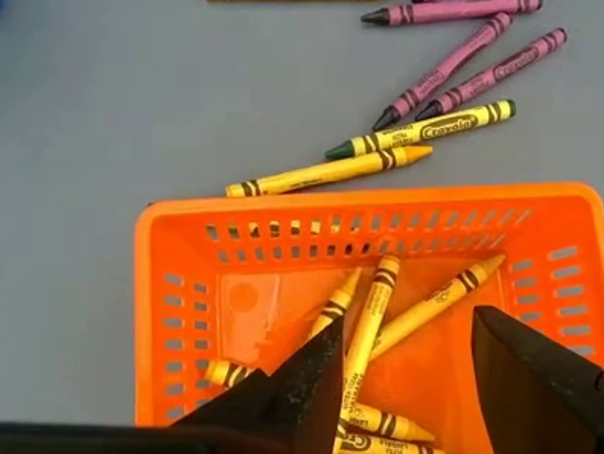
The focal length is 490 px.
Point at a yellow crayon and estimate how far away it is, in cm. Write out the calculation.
Location: (402, 325)
Endpoints: (375, 345), (504, 255)
Apparent size = √((504 - 375)² + (345 - 255)²) = 157 px
Physical size ≈ 6.8 cm
Depth = focal length × physical size / apparent size = 490 × 6.8 / 157 = 21.2 cm
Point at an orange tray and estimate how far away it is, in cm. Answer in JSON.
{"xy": [244, 261], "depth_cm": 19.5}
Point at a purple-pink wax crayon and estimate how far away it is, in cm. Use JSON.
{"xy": [496, 25], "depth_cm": 23.7}
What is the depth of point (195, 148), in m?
0.214
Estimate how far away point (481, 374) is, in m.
0.096
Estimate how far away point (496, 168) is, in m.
0.229
